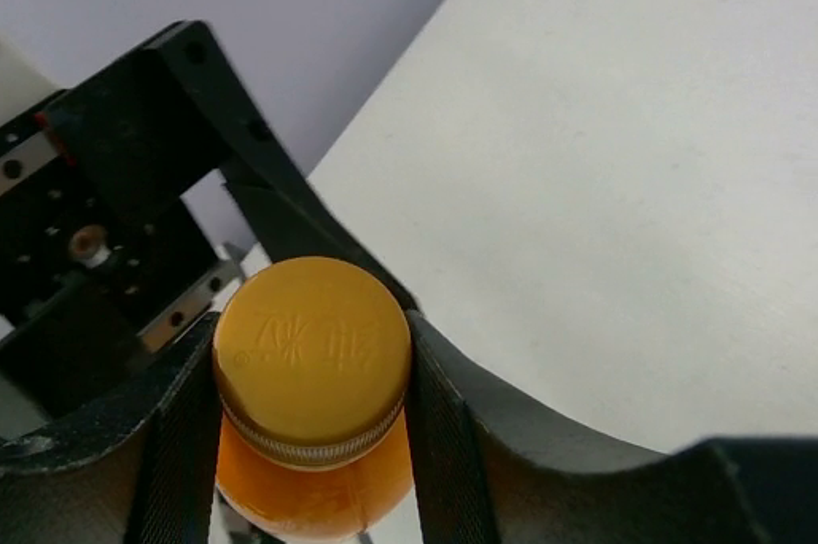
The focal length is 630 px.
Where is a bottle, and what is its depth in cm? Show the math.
Pixel: (311, 339)
Endpoints: (222, 400), (401, 400)
Span in the image = 401 - 222 = 179 px
Physical span ≈ 3.4 cm
Depth = focal length × physical span / span in the image = 630 × 3.4 / 179 = 12.0 cm
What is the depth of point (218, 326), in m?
0.126
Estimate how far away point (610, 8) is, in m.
0.507
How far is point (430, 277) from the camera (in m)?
0.521
